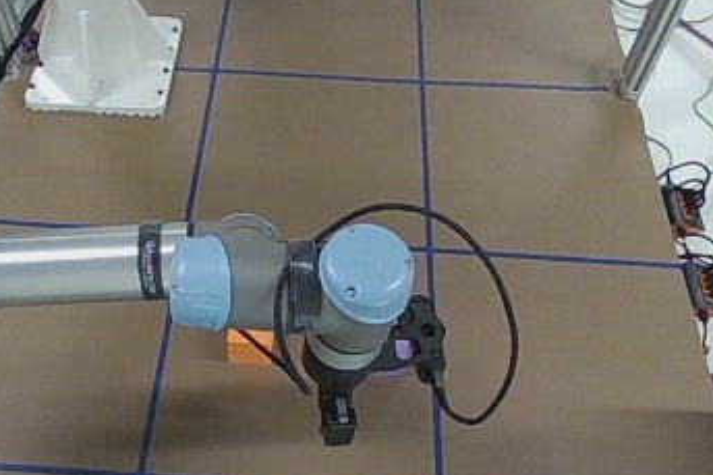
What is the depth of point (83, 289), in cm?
72.9
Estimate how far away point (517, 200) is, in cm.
129.5
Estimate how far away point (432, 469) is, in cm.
102.6
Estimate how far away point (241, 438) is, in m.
1.053
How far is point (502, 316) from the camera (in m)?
1.166
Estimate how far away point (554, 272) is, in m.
1.208
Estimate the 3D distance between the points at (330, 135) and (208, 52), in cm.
32.4
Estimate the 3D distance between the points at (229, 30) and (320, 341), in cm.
103.6
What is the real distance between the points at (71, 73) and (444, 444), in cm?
95.6
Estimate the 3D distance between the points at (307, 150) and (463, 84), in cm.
34.4
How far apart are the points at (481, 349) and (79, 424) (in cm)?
58.6
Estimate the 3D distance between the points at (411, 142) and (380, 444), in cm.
57.3
